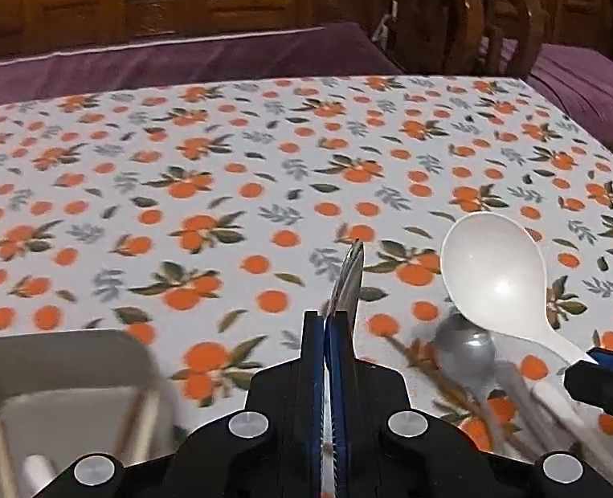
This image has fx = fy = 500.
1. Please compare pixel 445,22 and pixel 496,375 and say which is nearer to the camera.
Pixel 496,375
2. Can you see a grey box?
Yes
